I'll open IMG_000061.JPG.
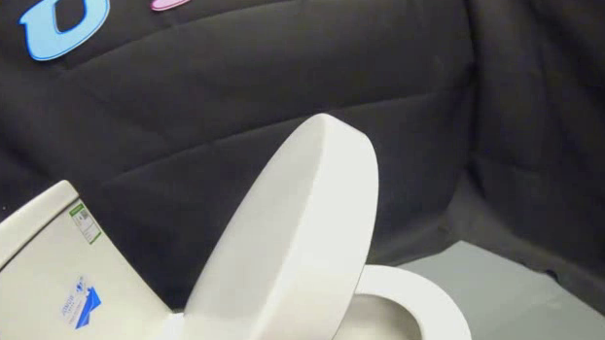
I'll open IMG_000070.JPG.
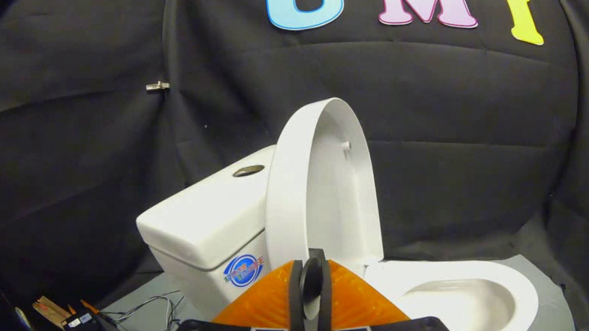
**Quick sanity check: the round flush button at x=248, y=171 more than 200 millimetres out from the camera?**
yes

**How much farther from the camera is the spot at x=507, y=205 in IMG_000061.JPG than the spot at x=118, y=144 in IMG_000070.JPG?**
156 millimetres

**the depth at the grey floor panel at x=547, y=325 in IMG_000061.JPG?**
488 millimetres

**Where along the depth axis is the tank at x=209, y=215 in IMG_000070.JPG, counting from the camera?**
225 millimetres

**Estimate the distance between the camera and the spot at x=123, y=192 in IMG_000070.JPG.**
780 millimetres

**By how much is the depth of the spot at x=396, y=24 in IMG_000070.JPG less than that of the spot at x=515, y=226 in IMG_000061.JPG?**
256 millimetres

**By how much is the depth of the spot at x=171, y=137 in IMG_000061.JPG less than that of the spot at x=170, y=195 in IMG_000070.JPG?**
193 millimetres

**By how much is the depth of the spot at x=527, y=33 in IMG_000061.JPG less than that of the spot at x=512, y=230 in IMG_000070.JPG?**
97 millimetres

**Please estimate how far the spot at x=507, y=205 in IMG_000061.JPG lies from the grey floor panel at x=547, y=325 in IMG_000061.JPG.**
495 millimetres

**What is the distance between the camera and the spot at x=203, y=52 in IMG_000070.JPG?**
806 millimetres

